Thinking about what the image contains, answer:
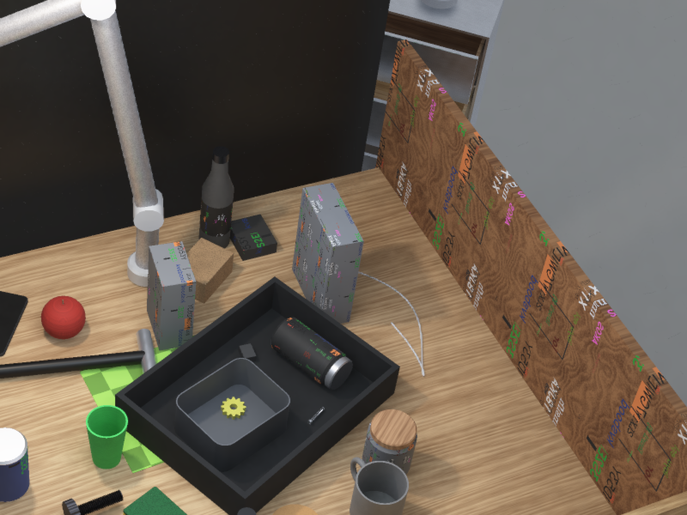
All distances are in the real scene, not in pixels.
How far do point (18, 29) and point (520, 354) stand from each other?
106.3 cm

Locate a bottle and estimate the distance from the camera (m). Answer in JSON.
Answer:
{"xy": [217, 201], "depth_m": 2.825}

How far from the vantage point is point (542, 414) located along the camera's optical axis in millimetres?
2730

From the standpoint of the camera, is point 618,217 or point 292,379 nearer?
point 292,379

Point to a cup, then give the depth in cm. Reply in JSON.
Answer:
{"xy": [106, 435], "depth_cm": 254.7}

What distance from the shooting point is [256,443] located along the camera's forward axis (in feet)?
8.434

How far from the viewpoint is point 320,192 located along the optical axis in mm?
2752

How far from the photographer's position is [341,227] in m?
2.694

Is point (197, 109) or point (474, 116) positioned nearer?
point (197, 109)

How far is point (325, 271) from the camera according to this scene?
107.18 inches

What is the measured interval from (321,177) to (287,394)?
2.494ft

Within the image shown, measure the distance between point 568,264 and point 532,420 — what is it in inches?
13.00

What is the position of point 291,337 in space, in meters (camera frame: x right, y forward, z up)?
(-0.093, 2.698, -0.143)

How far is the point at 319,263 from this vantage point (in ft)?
9.012

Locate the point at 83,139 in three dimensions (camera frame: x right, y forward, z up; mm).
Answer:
(-490, 2858, 223)

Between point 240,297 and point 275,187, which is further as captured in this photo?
point 275,187

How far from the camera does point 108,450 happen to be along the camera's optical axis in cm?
248.9

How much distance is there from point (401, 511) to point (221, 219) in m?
0.693

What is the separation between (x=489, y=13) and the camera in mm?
3645
